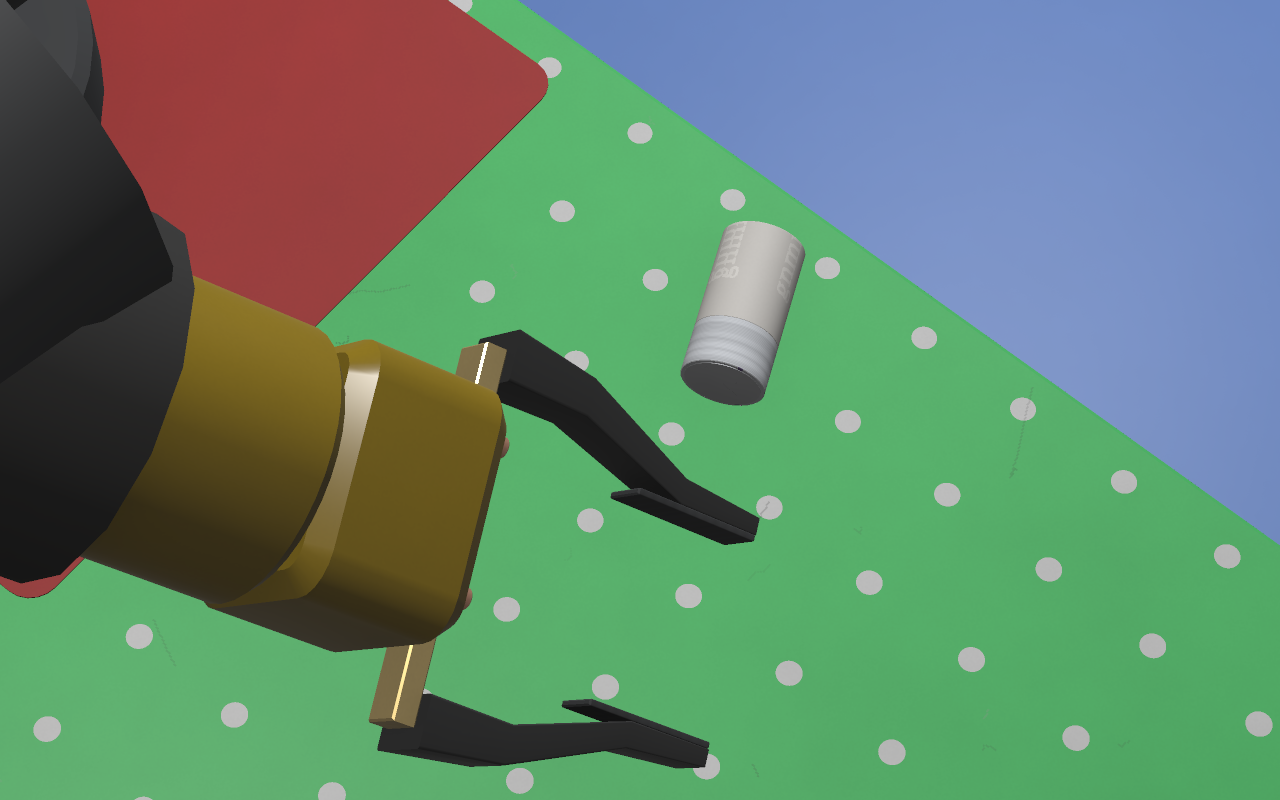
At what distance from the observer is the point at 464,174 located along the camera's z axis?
3.332 ft

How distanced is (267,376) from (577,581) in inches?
12.02

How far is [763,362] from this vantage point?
0.96 meters

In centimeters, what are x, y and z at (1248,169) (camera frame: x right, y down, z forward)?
(38.3, -14.5, 205.6)

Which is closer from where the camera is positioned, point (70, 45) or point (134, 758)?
point (134, 758)

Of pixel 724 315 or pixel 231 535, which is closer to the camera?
pixel 231 535

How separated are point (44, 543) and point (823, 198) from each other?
1428 mm

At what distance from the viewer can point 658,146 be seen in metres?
1.02

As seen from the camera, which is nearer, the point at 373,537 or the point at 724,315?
the point at 373,537

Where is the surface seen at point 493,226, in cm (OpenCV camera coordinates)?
(-4.5, -5.4, 100.8)

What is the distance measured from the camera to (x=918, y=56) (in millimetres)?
2091

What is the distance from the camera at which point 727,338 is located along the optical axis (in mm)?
962

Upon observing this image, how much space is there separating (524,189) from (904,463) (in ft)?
0.49

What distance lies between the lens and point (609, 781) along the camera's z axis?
92.4 centimetres

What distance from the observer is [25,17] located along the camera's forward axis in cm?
99.7

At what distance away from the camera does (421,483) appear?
67.9 cm
